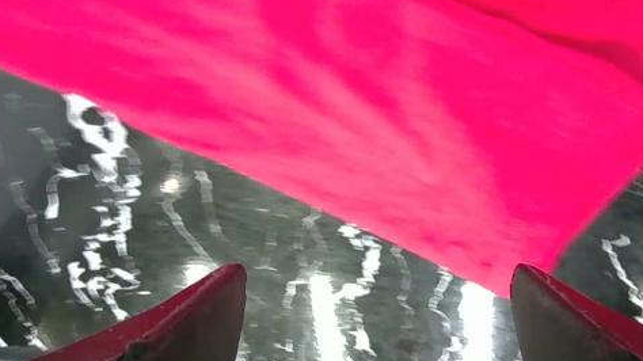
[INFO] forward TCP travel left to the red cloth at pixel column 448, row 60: 10.9 cm
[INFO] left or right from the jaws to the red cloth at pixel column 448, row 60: Right
